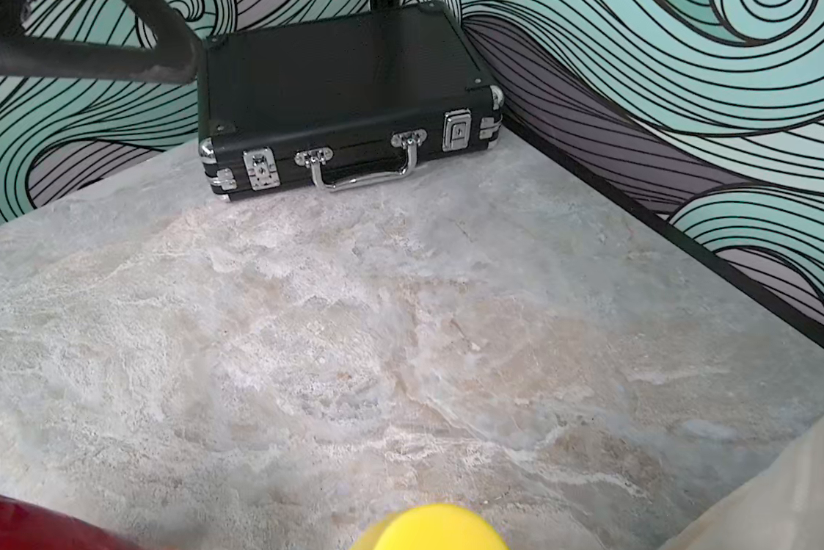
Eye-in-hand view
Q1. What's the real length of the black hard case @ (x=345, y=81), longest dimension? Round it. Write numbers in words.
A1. twenty-nine centimetres

